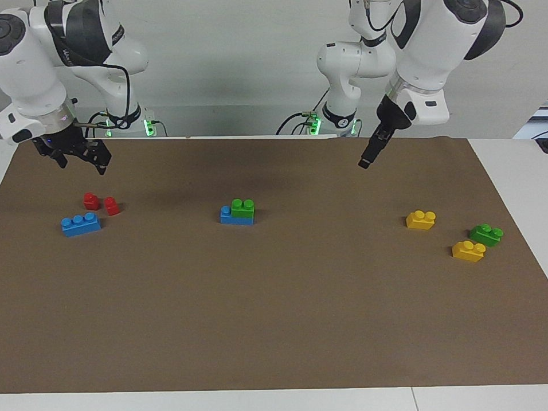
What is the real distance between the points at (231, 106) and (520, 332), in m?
1.54
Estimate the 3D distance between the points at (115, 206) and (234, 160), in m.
0.41
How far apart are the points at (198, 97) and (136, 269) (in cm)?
117.6
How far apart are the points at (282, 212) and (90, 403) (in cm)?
68.5
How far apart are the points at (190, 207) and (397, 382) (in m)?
0.70
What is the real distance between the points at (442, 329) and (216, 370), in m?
0.56
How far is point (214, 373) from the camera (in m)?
0.80
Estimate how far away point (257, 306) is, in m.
0.90
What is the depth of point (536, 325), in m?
0.88
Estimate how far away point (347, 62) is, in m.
1.11
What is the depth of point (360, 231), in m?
1.03
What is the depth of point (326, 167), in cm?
117.3
